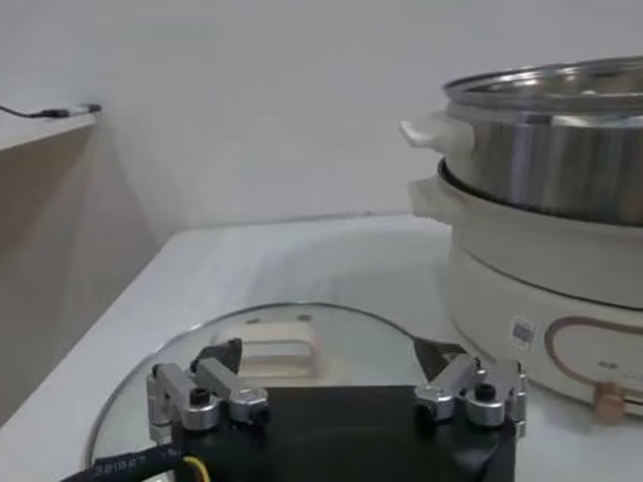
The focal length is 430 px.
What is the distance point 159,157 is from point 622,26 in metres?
0.700

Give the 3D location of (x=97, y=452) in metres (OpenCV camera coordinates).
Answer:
(-0.169, 0.160, 0.315)

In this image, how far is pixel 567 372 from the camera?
1.017 ft

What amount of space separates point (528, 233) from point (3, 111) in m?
0.748

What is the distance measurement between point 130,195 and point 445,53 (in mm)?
548

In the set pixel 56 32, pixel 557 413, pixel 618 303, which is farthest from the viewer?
pixel 56 32

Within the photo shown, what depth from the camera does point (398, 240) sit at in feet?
2.028

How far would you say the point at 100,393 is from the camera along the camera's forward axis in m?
0.377

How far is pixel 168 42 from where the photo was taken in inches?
24.76

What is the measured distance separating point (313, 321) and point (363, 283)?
9.6cm

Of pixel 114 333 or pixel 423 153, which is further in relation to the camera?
pixel 423 153

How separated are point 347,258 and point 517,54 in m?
0.380

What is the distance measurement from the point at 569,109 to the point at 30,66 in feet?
2.424

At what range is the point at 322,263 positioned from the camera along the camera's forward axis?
57.2cm

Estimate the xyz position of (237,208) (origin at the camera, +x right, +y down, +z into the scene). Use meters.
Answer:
(-0.142, -0.054, 0.724)

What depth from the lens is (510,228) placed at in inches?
12.14

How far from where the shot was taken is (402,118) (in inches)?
26.01

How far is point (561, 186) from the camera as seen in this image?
26.7cm

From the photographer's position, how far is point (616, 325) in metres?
0.280

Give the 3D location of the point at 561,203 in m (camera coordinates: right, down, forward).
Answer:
(0.148, -0.023, 0.270)

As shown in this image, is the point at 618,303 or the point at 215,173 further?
the point at 215,173

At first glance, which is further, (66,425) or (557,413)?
(66,425)

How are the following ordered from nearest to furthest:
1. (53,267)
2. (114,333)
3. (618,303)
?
(618,303) → (114,333) → (53,267)
